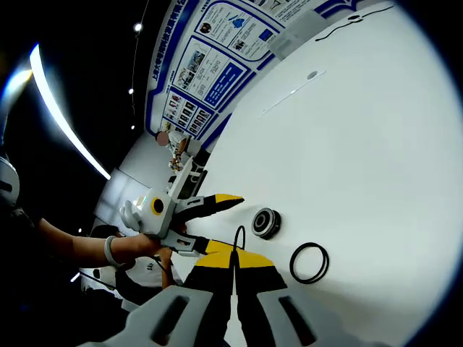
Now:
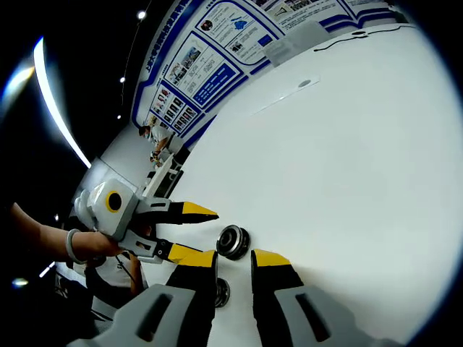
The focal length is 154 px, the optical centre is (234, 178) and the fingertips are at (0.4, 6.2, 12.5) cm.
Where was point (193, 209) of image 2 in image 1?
[224, 197]
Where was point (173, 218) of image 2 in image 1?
[209, 209]
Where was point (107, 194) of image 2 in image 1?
[151, 201]
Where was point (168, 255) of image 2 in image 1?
[206, 249]
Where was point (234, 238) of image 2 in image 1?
[267, 219]
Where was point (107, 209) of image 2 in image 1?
[152, 213]
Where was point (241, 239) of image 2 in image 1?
[274, 220]
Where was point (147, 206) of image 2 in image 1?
[184, 205]
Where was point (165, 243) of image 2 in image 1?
[202, 240]
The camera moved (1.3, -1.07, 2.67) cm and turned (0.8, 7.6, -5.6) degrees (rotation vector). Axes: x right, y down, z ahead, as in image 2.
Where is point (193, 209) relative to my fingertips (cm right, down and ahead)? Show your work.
Same point in image 1: (224, 197)
Lens distortion: too large to triangulate
Depth ≈ 18.9 cm
Right of the camera ≈ -5.2 cm
Down from the camera ≈ 3.9 cm
From the fingertips = (right, down, depth) - fingertips = (-5.2, 3.9, 18.9) - (0.4, 6.2, 12.5) = (-5.6, -2.3, 6.4) cm
Is that point where the fingertips would close? no
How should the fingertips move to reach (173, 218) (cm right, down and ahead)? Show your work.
Same point in image 1: (209, 209)
Lens distortion: too large to triangulate
Depth ≈ 19.0 cm
Right of the camera ≈ -8.1 cm
Down from the camera ≈ 5.3 cm
From the fingertips = (right, down, depth) - fingertips = (-8.1, 5.3, 19.0) - (0.4, 6.2, 12.5) = (-8.5, -0.9, 6.5) cm
Is that point where the fingertips would close? no
